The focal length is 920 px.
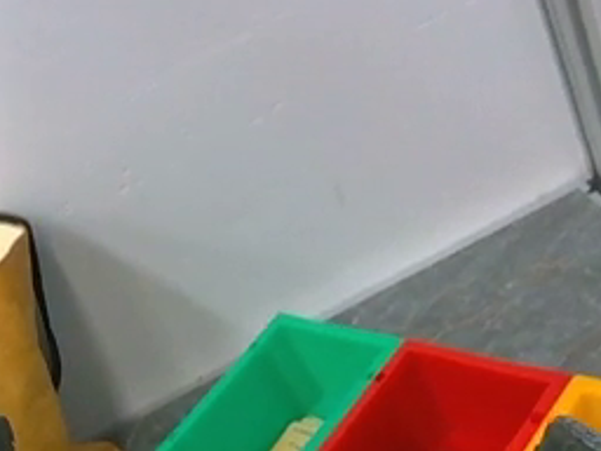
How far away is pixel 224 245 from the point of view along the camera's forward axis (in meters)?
0.776

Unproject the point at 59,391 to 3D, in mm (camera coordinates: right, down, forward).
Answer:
(-213, 146, 798)

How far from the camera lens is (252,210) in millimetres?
768

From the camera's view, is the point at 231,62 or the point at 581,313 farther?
the point at 231,62

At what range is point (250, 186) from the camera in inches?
29.91

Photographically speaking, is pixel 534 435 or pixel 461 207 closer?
pixel 534 435

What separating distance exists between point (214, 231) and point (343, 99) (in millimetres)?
150

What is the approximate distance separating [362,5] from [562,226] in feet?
0.772

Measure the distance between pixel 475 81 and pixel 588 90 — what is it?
0.089 meters

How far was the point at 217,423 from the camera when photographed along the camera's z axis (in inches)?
24.76

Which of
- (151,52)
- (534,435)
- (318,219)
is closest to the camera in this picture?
(534,435)

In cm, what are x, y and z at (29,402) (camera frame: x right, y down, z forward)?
(-17.8, 11.6, 58.9)

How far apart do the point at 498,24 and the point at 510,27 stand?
1.0 centimetres

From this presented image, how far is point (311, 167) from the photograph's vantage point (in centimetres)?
76.4

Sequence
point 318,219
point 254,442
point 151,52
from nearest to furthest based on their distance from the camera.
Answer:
1. point 254,442
2. point 151,52
3. point 318,219

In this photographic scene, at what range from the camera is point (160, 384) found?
81.5 centimetres

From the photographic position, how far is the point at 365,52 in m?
0.735

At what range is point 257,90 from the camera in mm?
730

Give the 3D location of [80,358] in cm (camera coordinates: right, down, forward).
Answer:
(-19.1, 11.6, 78.9)

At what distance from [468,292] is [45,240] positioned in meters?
0.341

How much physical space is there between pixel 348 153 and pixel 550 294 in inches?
7.85

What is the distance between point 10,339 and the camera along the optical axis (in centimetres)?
59.1
